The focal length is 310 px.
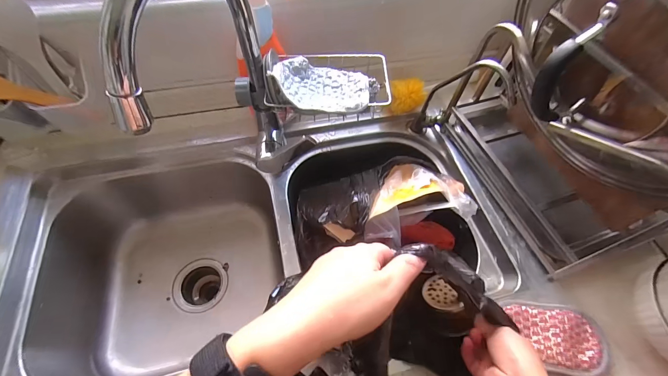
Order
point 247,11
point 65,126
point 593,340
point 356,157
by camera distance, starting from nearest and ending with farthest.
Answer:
point 247,11, point 593,340, point 65,126, point 356,157

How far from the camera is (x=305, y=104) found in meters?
0.421

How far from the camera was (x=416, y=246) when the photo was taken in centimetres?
24.4

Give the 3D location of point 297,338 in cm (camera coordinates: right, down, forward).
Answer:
(-2.1, 8.7, 18.0)

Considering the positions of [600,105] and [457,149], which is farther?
[457,149]

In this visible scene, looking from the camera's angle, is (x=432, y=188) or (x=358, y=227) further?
(x=432, y=188)

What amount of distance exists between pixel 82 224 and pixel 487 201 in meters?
0.726

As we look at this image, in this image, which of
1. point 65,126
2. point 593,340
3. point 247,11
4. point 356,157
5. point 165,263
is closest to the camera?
point 247,11

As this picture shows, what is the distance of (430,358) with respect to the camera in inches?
15.73

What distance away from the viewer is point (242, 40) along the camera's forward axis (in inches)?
15.28

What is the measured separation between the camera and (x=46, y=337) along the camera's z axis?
0.475 m

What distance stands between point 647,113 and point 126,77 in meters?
0.531

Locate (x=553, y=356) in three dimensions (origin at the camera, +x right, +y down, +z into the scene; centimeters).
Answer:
(28.2, 21.7, 39.8)

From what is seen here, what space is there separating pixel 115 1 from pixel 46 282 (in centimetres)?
48.6

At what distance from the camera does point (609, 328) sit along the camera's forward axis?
43.9cm

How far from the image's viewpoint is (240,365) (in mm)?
174

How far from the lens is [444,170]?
0.603 m

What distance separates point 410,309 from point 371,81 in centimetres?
33.0

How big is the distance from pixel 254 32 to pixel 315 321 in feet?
1.149

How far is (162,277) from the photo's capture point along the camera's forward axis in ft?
2.253

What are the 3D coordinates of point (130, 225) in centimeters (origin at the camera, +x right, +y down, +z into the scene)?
(-43.8, 8.1, 66.6)

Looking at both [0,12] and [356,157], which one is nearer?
[0,12]

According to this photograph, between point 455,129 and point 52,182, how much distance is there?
74.2 cm
